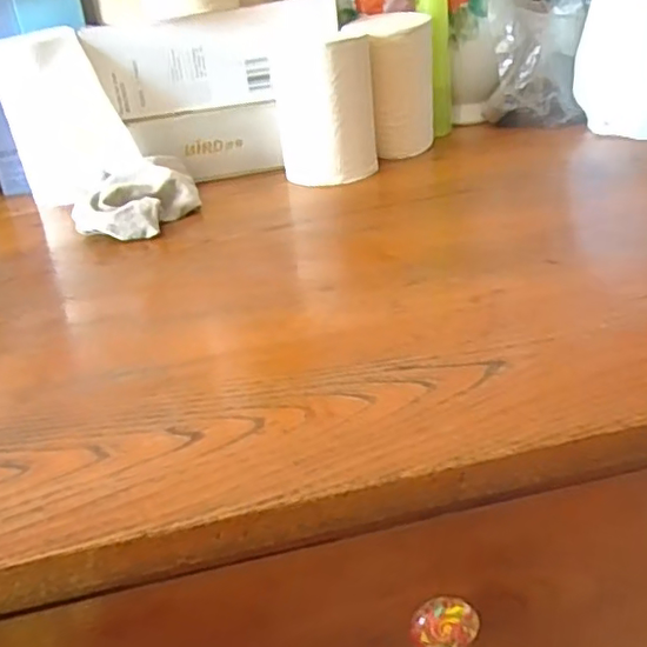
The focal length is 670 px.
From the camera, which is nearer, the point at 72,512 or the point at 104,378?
the point at 72,512

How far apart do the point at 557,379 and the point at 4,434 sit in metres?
0.264

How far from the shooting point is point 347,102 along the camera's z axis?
1.999 ft

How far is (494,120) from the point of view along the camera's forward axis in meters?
0.756

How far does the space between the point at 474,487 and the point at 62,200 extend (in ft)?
1.961

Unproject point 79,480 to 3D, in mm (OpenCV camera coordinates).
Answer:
(-104, 67, 284)

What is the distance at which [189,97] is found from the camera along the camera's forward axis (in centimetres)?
68.1

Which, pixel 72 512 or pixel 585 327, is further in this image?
pixel 585 327

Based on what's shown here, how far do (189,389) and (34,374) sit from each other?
0.101 metres

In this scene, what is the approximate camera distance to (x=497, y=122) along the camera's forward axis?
2.494ft

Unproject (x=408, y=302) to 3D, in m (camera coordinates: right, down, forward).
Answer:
(0.051, -0.012, 0.400)

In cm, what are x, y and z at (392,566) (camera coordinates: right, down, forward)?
(3.3, 11.5, 31.6)

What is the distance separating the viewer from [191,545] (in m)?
0.256

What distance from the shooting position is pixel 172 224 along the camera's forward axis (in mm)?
586

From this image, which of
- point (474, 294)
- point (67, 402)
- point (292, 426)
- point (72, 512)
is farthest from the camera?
point (474, 294)

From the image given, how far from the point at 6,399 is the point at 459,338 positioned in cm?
24.1

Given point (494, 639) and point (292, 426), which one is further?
point (494, 639)

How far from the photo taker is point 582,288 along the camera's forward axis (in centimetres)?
38.9

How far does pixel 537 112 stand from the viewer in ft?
2.389

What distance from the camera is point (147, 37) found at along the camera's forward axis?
2.136ft

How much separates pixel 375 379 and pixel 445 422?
0.048m

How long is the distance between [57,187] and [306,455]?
550 millimetres

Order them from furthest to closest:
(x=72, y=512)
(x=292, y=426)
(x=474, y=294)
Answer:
(x=474, y=294), (x=292, y=426), (x=72, y=512)
